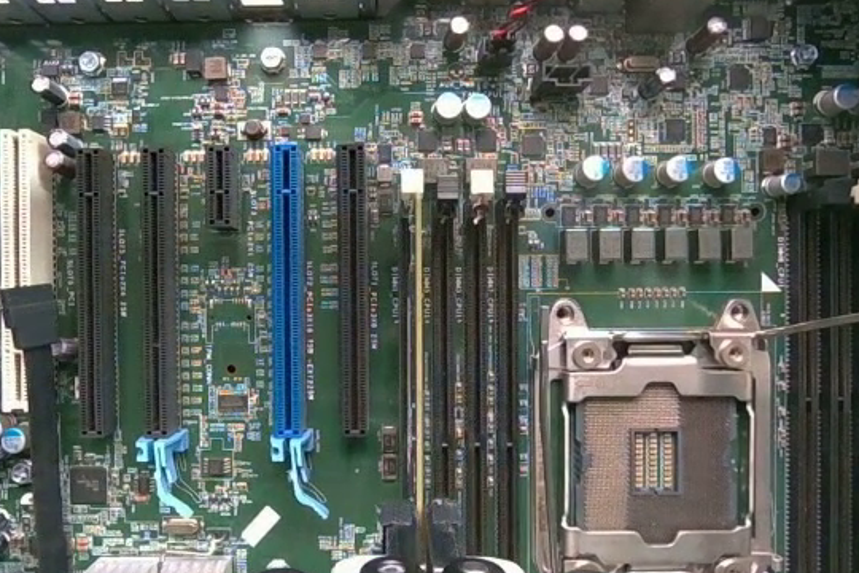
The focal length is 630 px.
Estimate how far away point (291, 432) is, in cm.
19.2
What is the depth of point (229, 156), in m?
0.193
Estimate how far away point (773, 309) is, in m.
0.200
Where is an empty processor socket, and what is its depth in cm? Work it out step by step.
Position in the image: (660, 454)
Edges: (540, 456), (772, 456)
Size in pixels = 772 - 540 = 232 px
Real size ≈ 7.5 cm
Depth = focal length × real size / size in pixels = 630 × 7.5 / 232 = 20.4 cm
